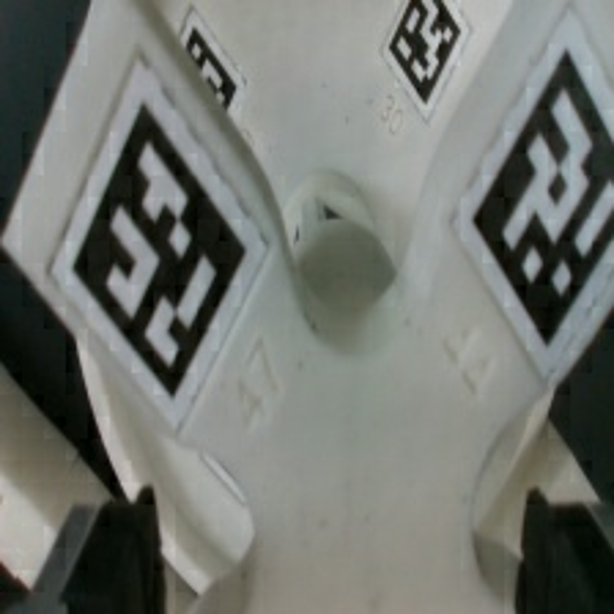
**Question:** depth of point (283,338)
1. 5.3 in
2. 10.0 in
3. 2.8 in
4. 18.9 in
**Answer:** 3.

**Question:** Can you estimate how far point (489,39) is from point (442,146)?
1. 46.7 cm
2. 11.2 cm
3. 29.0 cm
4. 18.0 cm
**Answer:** 2.

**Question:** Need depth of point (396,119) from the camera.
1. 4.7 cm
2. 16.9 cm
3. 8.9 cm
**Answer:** 2.

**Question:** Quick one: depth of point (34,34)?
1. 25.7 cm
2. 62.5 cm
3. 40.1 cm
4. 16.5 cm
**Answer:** 4.

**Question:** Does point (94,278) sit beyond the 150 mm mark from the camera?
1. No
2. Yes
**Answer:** 1.

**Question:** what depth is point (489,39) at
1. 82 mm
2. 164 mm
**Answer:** 2.

